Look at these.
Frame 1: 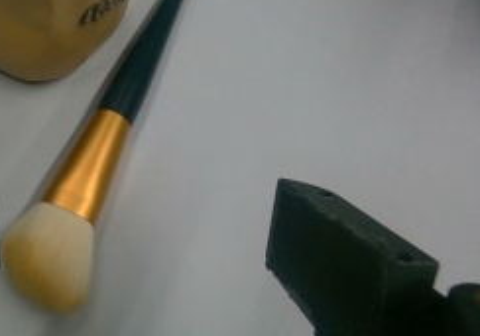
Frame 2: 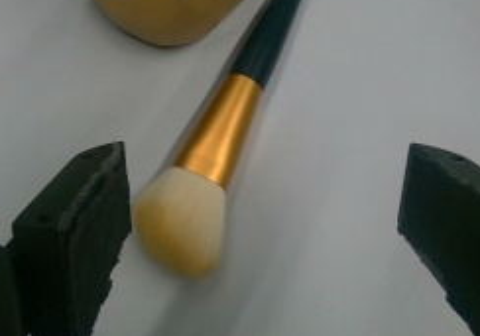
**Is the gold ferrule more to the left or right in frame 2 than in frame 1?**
right

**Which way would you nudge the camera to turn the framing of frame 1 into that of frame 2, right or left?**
left

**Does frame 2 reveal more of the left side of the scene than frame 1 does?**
yes

